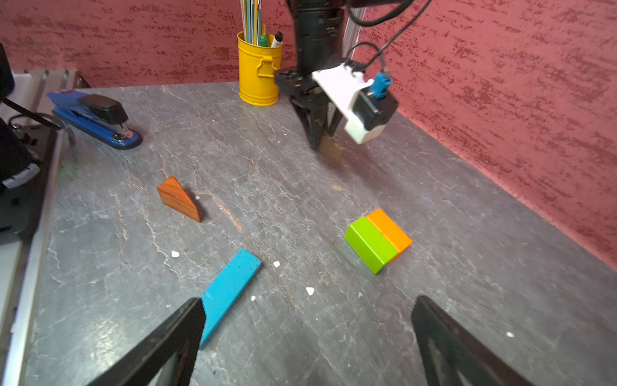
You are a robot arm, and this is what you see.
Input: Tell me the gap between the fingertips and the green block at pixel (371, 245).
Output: 0.191 meters
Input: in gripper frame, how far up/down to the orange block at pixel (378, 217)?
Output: 0.078 meters down
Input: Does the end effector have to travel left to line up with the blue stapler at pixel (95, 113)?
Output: yes
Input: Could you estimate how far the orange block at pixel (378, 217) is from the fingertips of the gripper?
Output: 0.227 meters
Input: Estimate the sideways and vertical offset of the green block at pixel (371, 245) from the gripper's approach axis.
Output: 0.080 meters right and 0.090 meters down
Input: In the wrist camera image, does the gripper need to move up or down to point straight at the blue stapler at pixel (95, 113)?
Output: up
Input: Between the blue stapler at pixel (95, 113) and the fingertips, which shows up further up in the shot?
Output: the blue stapler at pixel (95, 113)
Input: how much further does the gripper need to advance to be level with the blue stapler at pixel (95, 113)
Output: 0.259 meters
